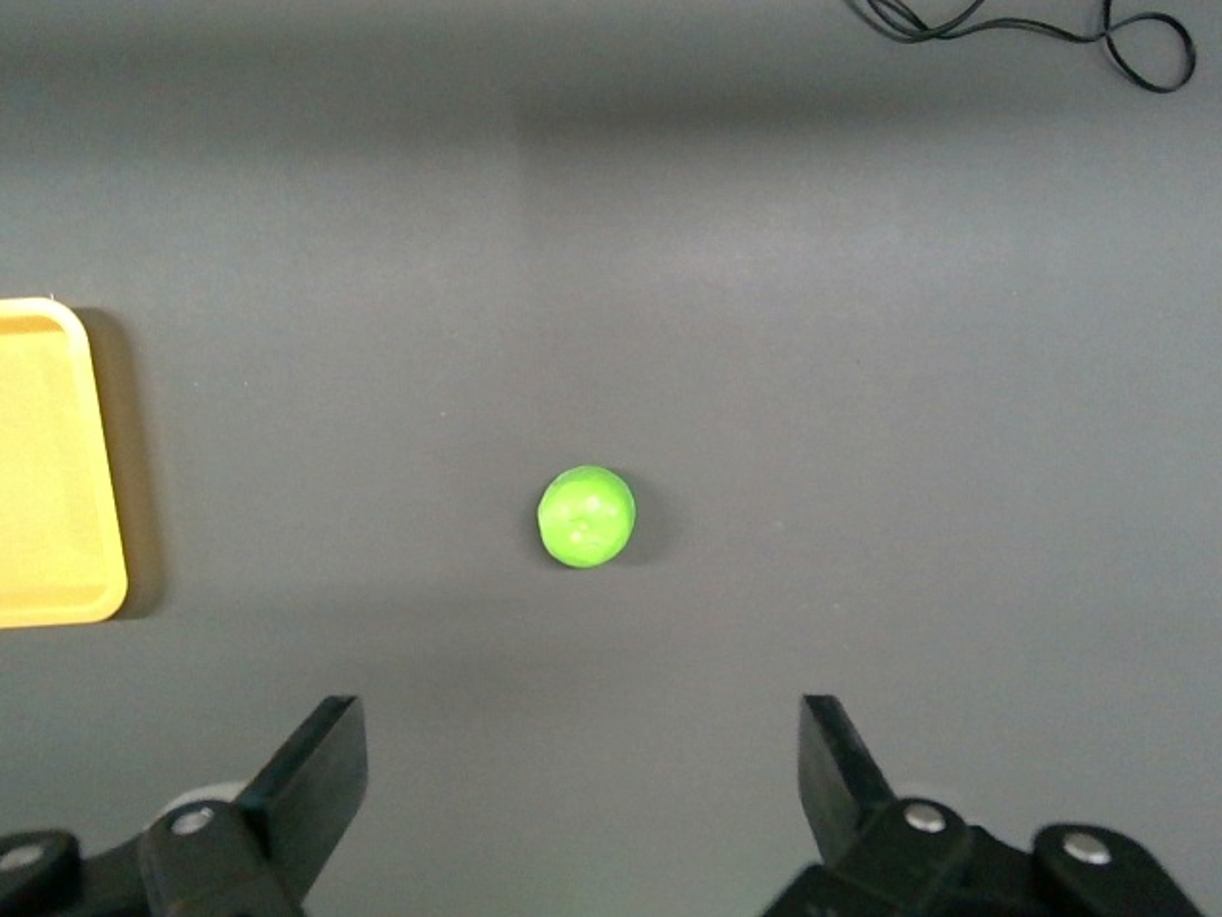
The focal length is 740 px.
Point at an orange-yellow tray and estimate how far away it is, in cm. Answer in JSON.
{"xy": [62, 549], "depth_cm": 63.3}
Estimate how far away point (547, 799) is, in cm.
66.1
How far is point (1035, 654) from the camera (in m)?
0.63
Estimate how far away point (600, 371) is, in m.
0.60
